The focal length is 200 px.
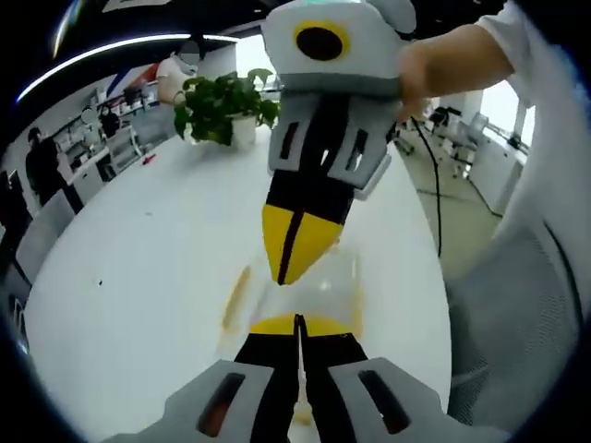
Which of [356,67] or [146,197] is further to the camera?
[146,197]

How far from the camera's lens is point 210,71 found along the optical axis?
377.1 centimetres

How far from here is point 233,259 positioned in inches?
11.02

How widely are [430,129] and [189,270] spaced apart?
459.4 cm

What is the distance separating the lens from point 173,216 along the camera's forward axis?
1.182 feet

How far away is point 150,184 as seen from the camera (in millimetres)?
487

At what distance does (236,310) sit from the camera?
22.0 centimetres

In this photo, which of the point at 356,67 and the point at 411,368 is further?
the point at 411,368

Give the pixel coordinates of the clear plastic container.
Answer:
(338,283)

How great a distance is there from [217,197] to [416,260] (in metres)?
0.407

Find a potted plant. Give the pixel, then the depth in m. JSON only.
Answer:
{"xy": [219, 108], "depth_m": 0.458}

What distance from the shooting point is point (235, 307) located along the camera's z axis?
0.223m

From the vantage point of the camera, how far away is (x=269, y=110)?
534mm

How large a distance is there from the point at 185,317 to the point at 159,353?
7.0 centimetres

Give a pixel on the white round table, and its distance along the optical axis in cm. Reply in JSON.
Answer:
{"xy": [138, 268], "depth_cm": 25.9}

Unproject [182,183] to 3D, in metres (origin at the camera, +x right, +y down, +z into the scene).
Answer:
(-0.328, -0.110, 0.467)

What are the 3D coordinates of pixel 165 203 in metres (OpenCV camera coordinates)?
(-0.331, -0.047, 0.399)

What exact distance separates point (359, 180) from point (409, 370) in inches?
8.58

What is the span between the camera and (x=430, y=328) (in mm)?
183

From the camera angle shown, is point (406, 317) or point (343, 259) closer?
point (406, 317)

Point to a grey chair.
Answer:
(516, 314)
